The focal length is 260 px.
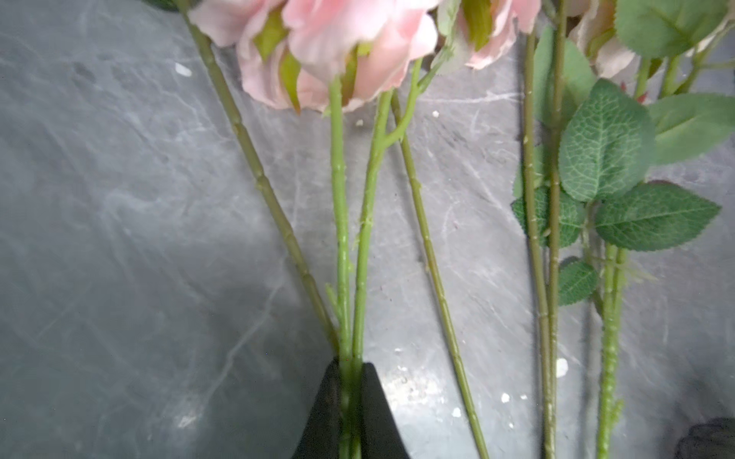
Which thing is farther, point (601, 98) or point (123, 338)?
point (601, 98)

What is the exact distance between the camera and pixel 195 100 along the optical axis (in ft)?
0.314

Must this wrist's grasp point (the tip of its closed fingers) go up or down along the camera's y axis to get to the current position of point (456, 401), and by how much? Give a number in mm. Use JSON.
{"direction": "down", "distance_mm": 20}

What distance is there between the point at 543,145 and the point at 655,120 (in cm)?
4.5

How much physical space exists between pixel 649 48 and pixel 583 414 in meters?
0.172

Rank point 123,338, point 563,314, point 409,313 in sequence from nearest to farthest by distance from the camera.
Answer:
point 123,338, point 409,313, point 563,314

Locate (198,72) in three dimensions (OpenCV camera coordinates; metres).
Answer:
(-0.058, -0.057, 0.097)

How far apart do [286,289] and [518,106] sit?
0.483 feet

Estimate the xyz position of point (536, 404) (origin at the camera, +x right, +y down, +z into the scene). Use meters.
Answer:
(0.090, 0.079, 0.126)

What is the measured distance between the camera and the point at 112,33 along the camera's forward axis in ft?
0.297

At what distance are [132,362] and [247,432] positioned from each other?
45 mm

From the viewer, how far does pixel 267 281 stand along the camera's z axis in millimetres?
98

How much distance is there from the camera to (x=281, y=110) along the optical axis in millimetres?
104

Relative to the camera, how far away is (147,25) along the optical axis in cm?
9.4

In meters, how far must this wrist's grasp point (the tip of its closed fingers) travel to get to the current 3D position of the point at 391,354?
0.022

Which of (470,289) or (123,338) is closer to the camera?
(123,338)

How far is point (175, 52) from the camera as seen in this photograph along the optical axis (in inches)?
3.75

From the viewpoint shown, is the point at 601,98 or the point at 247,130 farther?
the point at 601,98

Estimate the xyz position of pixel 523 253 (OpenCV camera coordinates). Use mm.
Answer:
(87, 10, 131)

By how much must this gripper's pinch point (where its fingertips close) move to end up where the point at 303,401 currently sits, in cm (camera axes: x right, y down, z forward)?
(-1.8, 0.9, 0.4)

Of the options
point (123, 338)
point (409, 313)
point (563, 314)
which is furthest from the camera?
point (563, 314)

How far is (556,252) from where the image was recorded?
5.09 inches

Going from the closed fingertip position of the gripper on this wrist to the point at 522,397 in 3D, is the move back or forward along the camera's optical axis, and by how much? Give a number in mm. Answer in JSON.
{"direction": "forward", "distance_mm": 30}

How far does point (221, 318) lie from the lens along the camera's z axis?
93 millimetres

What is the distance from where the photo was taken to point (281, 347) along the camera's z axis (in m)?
0.097

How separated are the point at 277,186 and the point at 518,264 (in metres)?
0.121

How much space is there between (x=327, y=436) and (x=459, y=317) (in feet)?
0.260
